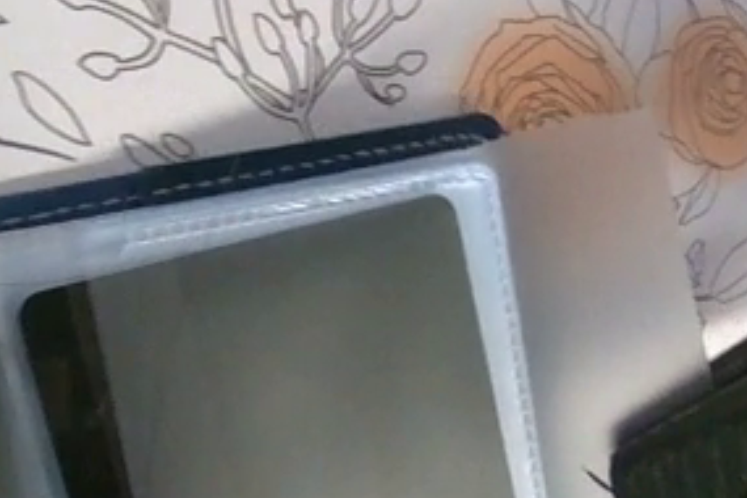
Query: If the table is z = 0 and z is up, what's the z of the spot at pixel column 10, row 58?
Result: It's 0.00 m up.
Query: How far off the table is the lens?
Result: It's 0.13 m up.
